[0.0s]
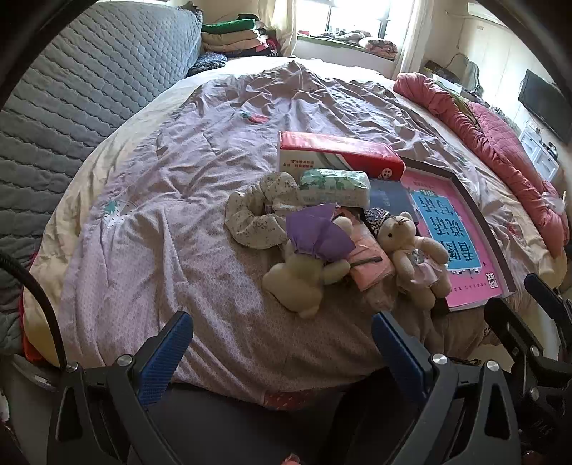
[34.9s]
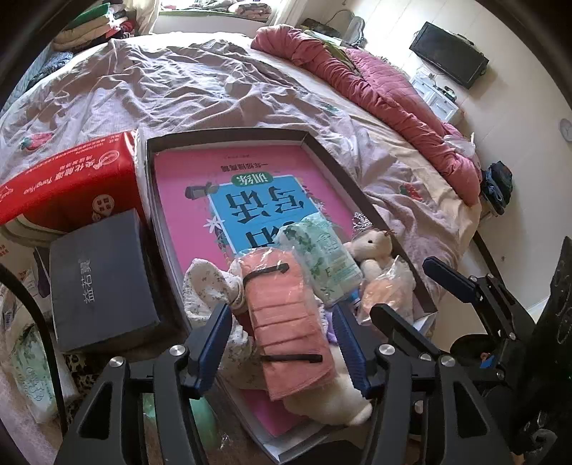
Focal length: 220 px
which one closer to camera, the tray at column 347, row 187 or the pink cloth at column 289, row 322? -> the pink cloth
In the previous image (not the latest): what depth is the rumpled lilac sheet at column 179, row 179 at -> around 313 millimetres
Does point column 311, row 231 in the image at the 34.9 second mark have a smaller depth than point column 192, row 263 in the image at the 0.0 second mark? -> yes
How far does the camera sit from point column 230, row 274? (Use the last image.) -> around 152 millimetres
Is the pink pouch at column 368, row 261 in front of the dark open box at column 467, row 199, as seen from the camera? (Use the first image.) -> yes
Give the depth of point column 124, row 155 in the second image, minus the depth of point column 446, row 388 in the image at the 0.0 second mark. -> 60 millimetres
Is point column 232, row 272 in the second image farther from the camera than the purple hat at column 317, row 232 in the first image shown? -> no
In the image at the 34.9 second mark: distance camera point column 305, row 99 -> around 455 millimetres
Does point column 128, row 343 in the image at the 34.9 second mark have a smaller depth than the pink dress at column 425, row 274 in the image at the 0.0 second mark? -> yes
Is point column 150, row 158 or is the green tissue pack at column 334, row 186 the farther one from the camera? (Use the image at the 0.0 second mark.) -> point column 150, row 158
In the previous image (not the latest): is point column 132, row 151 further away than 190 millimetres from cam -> yes
